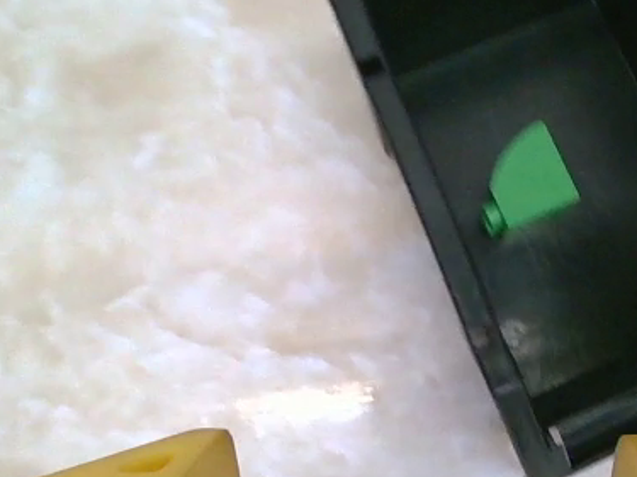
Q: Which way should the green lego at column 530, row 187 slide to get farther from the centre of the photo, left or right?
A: right
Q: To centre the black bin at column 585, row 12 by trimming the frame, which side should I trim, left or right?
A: left
